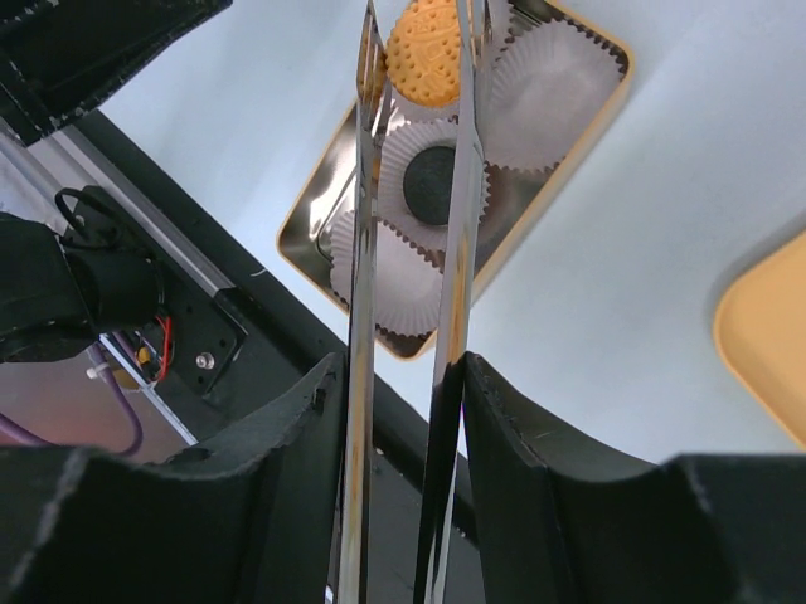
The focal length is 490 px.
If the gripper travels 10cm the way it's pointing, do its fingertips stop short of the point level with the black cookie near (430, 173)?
yes
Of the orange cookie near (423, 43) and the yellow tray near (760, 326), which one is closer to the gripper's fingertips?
the orange cookie
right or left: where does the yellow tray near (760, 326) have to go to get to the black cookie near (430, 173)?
left
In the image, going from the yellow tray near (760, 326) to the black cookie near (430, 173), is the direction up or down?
up
